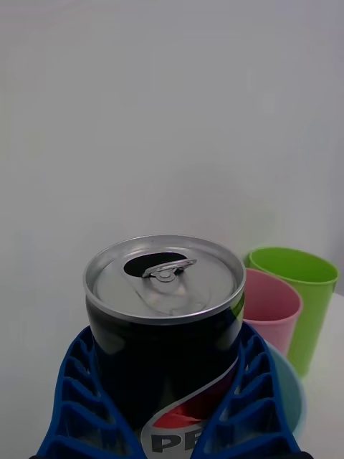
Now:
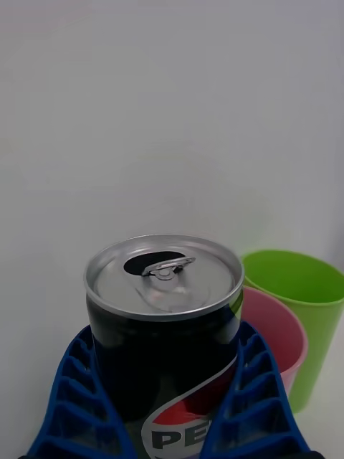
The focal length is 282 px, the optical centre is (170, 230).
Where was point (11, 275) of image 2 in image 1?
[95, 241]
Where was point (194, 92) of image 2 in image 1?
[219, 120]
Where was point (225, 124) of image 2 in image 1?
[240, 143]
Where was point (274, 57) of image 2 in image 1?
[276, 94]
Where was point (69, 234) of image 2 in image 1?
[132, 216]
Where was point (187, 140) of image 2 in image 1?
[213, 154]
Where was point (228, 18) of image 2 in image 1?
[244, 69]
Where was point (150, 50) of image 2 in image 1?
[191, 92]
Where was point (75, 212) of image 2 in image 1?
[138, 201]
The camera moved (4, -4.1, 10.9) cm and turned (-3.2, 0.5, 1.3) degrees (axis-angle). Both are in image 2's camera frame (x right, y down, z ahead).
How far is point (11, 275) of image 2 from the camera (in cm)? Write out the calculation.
In image 1: (95, 241)
Lens distortion: small
Without the rotation = (95, 241) rotated by (3.2, -0.5, -1.3) degrees = (93, 227)
Parallax in x = 93 − 11 = 82 px
Pixels from centre = 93 − 170 = -77 px
Depth = (focal length × move right − pixels from centre × move ahead) / parallax = (282 × 4 − (-77) × 10.9) / 82 = (1128 − (-839.3)) / 82 = 1967.3 / 82 = 24.0 cm
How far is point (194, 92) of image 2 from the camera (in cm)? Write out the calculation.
In image 1: (219, 120)
Lens distortion: small
Without the rotation = (219, 120) rotated by (3.2, -0.5, -1.3) degrees = (215, 101)
Parallax in x = 215 − 194 = 21 px
Pixels from centre = 215 − 170 = 45 px
Depth = (focal length × move right − pixels from centre × move ahead) / parallax = (282 × 4 − 45 × 10.9) / 21 = (1128 − 490.5) / 21 = 637.5 / 21 = 30.4 cm
